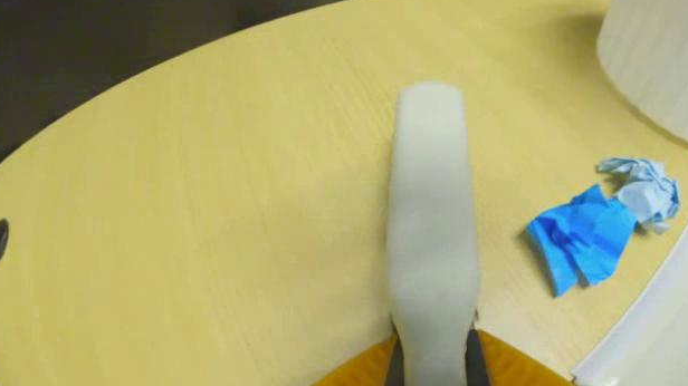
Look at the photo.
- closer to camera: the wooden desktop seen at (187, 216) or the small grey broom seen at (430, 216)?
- The small grey broom
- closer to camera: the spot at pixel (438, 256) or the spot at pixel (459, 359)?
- The spot at pixel (459, 359)
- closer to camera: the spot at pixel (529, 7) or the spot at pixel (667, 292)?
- The spot at pixel (667, 292)
